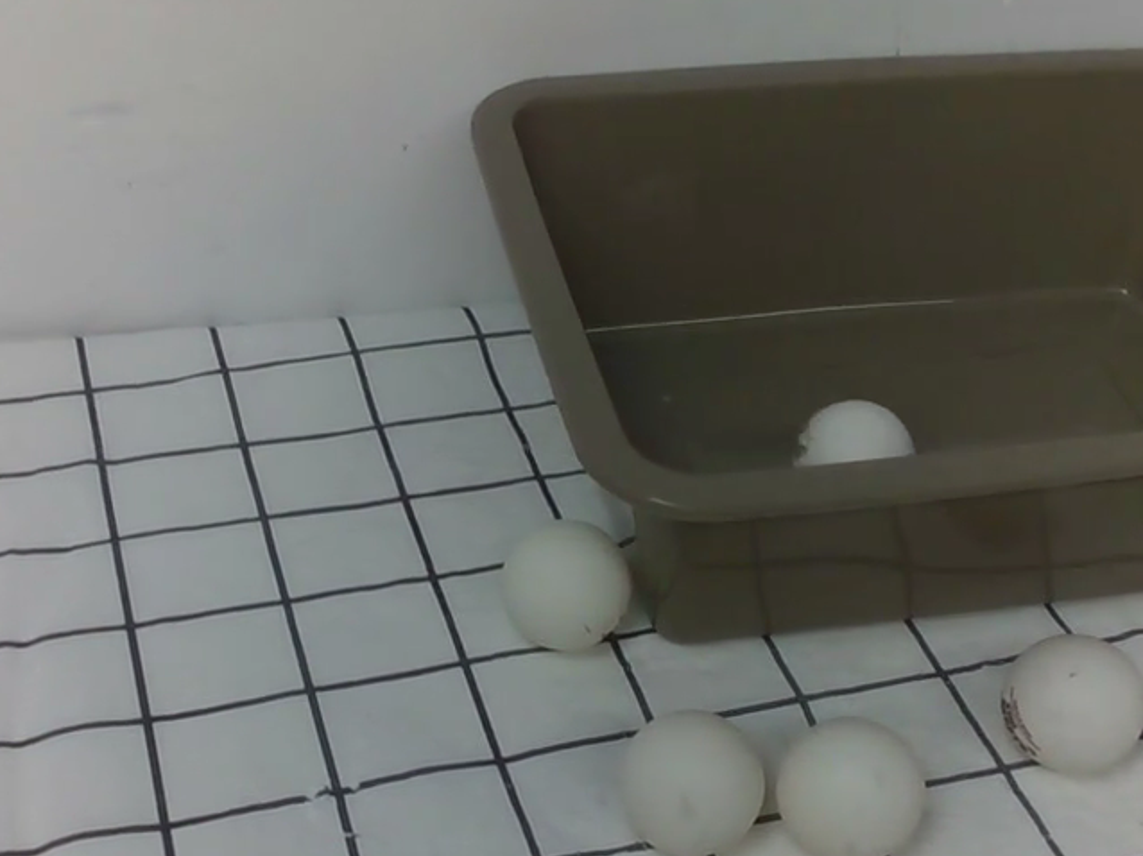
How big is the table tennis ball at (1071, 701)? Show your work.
Actual size ≈ 4.0 cm
Endpoints: (1009, 670), (1140, 736)
Size in the image = √((1140 - 1009)² + (736 - 670)²) = 147 px
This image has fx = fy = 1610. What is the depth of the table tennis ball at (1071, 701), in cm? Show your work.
Depth = focal length · actual size / size in the image = 1610 · 4.0 / 147 = 43.8 cm
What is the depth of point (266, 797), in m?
0.46
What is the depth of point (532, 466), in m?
0.57
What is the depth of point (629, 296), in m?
0.62
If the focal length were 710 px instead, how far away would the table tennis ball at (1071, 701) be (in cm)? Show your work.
Depth = focal length · actual size / size in the image = 710 · 4.0 / 147 = 19.3 cm
